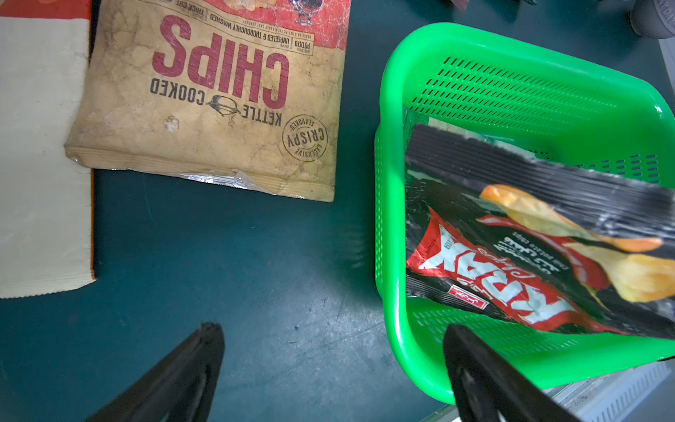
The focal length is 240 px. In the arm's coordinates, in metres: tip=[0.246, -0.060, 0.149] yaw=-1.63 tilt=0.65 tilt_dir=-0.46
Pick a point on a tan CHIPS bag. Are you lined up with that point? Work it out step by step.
Tan CHIPS bag: at (214, 82)
Where the gripper would land if lowered vertically: (293, 279)
Error right in the image: about -0.075 m
Error up in the image: about 0.164 m
Image right, in the arm's axes = (cos(yaw), sin(yaw)) = (cos(-1.63), sin(-1.63)) = (-0.059, -0.998)
Image up, in the arm's axes = (-sin(yaw), cos(yaw)) = (0.998, -0.059)
Move = error right * image right + error up * image up = -0.075 * (-0.059, -0.998) + 0.164 * (0.998, -0.059) = (0.168, 0.065) m
New position = tip + move = (0.246, -0.060) + (0.168, 0.065) = (0.414, 0.005) m
Length of the move = sqrt(0.168^2 + 0.065^2) = 0.180 m
Lined up (within 0.02 m)? 0.180 >= 0.02, so no
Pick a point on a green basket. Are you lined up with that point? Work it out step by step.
Green basket: at (577, 112)
Where the gripper would land if lowered vertically: (293, 279)
Error right in the image: about 0.292 m
Error up in the image: about 0.163 m
Image right, in the arm's axes = (cos(yaw), sin(yaw)) = (cos(-1.63), sin(-1.63)) = (-0.059, -0.998)
Image up, in the arm's axes = (-sin(yaw), cos(yaw)) = (0.998, -0.059)
Move = error right * image right + error up * image up = 0.292 * (-0.059, -0.998) + 0.163 * (0.998, -0.059) = (0.145, -0.301) m
New position = tip + move = (0.246, -0.060) + (0.145, -0.301) = (0.391, -0.361) m
Length of the move = sqrt(0.145^2 + (-0.301)^2) = 0.334 m
Lined up (within 0.02 m)? 0.334 >= 0.02, so no
